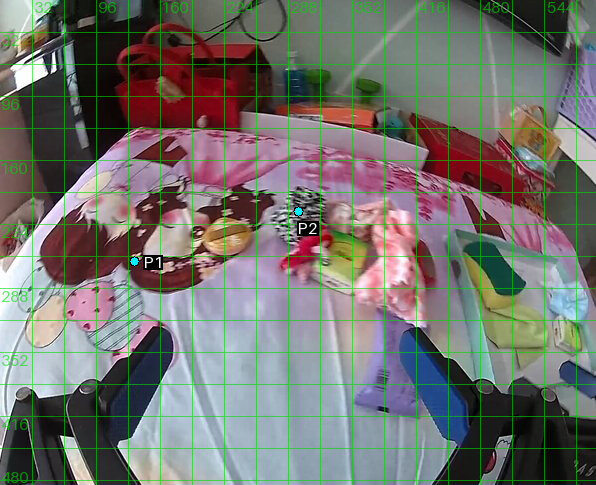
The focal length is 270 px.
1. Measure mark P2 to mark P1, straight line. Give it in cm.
18.9
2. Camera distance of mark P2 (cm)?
27.5
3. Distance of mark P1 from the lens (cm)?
25.7
